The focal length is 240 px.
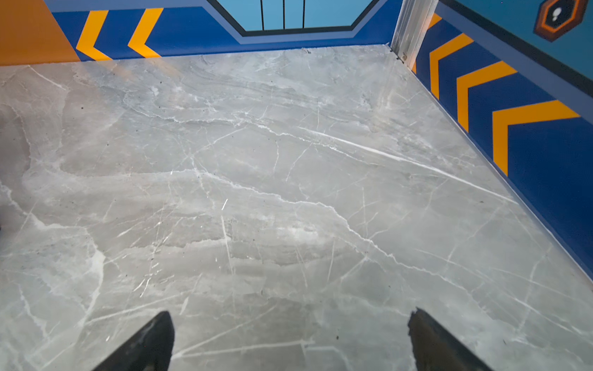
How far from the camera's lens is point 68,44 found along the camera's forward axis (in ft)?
1.277

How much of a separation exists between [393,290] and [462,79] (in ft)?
1.115

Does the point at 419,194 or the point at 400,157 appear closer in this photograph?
the point at 419,194

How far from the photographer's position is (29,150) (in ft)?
0.834

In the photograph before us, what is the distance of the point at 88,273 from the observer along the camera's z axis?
17.9 centimetres

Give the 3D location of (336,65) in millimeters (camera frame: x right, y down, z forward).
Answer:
(63, -179, 383)

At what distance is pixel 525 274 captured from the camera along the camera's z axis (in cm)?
18.8

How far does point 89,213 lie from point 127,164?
0.057 m

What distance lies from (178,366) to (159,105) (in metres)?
0.282

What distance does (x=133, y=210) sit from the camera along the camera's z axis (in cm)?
21.3

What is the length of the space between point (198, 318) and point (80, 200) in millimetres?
163

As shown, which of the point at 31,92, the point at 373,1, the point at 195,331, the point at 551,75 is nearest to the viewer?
the point at 195,331

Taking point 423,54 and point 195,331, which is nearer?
point 195,331

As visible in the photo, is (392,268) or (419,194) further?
(419,194)

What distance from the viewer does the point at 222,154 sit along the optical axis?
0.259 m

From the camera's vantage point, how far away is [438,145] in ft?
0.903

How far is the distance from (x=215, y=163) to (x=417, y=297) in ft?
0.704

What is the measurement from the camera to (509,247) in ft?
0.663

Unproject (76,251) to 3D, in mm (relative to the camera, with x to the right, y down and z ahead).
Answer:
(-179, 51, 189)

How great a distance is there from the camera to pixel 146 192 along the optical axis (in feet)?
0.742

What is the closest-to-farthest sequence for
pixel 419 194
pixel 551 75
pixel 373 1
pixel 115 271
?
pixel 115 271 → pixel 419 194 → pixel 551 75 → pixel 373 1

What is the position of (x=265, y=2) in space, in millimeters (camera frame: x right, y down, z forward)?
(-52, -285, 396)

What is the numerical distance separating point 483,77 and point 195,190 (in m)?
0.392
